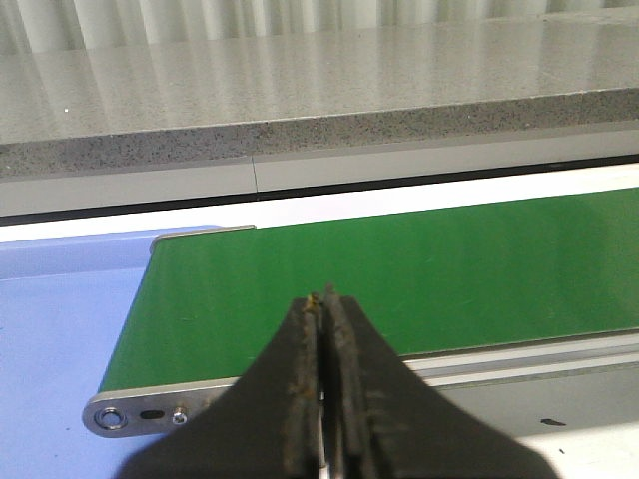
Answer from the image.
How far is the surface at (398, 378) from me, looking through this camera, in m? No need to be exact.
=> 0.08 m
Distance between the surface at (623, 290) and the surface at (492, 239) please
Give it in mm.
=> 81 mm
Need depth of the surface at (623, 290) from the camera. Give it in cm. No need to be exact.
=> 28 cm
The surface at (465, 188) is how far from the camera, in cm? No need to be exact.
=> 55 cm
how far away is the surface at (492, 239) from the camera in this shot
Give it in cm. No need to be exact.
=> 33 cm
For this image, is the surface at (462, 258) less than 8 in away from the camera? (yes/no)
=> No
